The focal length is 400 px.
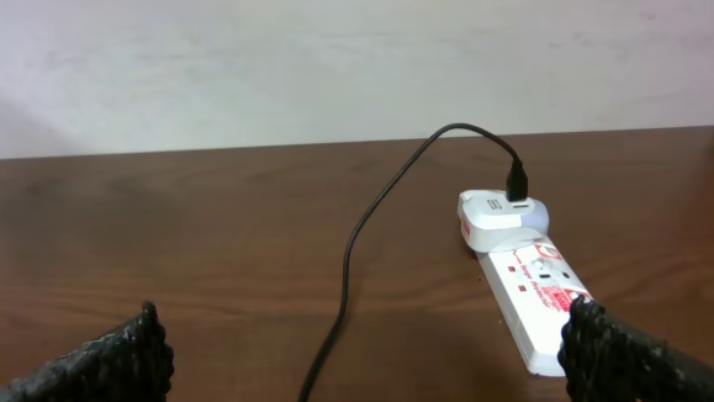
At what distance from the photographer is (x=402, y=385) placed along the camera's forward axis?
261 mm

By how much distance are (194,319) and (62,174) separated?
407 millimetres

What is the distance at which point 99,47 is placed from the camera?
0.538m

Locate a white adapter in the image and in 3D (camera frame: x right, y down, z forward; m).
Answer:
[492, 216], at (0.111, 0.013, 0.326)

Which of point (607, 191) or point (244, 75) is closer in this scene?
point (607, 191)

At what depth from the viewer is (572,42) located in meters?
0.548

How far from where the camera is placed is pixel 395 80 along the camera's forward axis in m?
0.569

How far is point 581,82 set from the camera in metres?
0.575

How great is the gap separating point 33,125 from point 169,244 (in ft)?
1.224

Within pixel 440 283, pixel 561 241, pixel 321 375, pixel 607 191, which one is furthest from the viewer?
pixel 607 191

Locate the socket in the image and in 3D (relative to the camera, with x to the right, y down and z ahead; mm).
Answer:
(529, 294), at (126, 68, 289)

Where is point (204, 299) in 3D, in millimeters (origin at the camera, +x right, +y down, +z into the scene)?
(-130, 83, 340)

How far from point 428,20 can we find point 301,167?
0.850ft

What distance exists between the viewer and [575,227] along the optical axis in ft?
1.312

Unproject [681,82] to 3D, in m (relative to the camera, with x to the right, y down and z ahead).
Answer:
(0.473, -0.174, 0.576)

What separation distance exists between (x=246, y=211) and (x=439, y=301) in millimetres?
246

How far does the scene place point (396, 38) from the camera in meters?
0.542

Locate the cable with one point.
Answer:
[348, 252]

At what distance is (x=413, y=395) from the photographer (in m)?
0.254

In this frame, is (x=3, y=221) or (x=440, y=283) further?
(x=3, y=221)
